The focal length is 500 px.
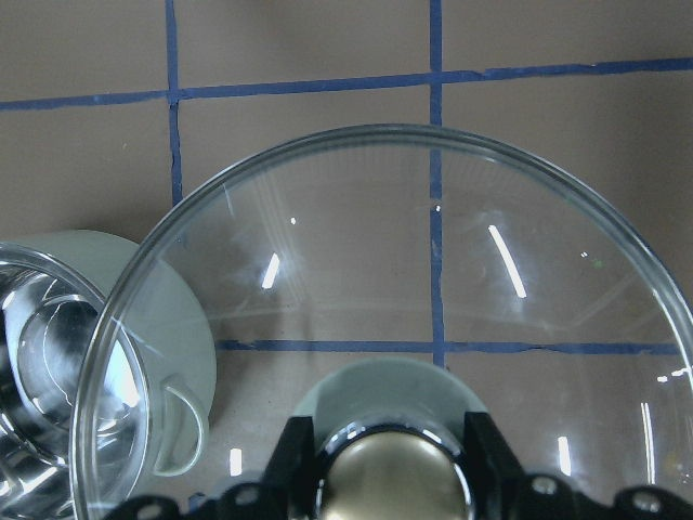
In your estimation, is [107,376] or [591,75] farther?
[591,75]

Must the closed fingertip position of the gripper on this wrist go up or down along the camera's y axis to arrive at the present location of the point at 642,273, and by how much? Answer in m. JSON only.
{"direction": "up", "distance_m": 0.052}

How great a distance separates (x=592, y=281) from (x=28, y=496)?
50.8 centimetres

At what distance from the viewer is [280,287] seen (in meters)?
0.47

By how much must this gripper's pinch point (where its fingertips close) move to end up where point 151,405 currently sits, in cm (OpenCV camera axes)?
(-15.5, 4.8, 20.4)

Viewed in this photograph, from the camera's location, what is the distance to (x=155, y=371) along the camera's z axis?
374 millimetres

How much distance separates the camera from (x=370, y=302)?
1.506ft

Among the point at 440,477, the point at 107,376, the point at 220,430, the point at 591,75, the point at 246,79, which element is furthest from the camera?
the point at 220,430

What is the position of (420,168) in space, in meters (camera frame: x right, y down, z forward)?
(0.062, -0.079, 0.434)

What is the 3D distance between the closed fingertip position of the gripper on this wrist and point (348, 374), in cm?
2.4

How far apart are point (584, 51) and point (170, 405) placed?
0.44m

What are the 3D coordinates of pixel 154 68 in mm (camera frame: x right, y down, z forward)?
(-182, -179, 470)

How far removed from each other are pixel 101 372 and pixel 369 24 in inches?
14.13

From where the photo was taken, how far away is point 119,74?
18.72 inches

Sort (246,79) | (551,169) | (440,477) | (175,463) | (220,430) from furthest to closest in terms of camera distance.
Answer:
1. (220,430)
2. (246,79)
3. (175,463)
4. (551,169)
5. (440,477)

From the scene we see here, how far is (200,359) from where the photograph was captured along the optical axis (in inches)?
17.34

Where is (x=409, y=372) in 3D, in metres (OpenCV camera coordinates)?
(0.020, 0.036, 0.162)

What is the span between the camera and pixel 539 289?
0.43m

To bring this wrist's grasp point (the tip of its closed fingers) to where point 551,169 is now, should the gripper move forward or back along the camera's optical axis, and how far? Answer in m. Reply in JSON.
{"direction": "forward", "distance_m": 0.049}

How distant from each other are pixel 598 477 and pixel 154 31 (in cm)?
56.1

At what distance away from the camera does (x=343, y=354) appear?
0.47 metres

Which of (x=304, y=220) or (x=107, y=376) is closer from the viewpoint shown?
(x=107, y=376)

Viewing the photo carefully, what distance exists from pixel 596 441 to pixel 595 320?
106 mm

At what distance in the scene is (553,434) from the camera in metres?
0.44

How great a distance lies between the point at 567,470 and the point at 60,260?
44.2 cm

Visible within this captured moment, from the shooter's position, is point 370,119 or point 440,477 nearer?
point 440,477

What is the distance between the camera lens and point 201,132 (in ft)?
1.54
